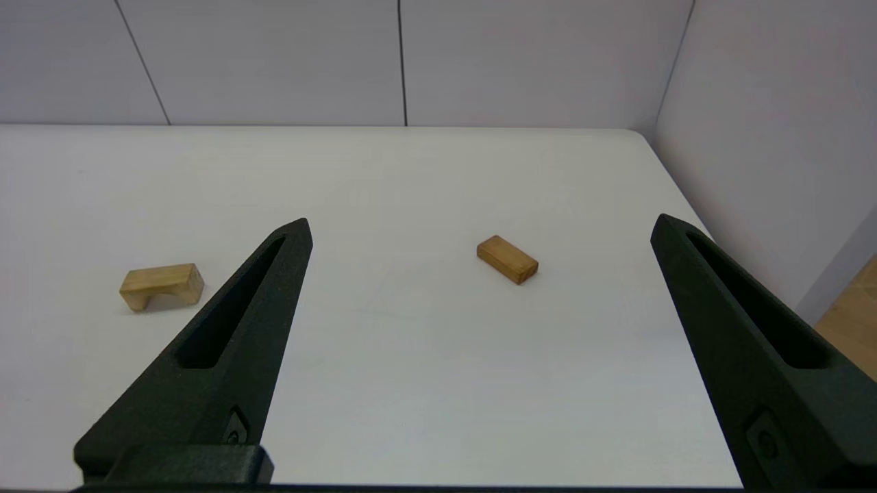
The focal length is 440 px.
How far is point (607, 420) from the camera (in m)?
0.318
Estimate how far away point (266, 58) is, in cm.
63.9
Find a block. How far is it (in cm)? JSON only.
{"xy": [501, 254], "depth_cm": 44.2}
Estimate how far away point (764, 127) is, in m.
0.439
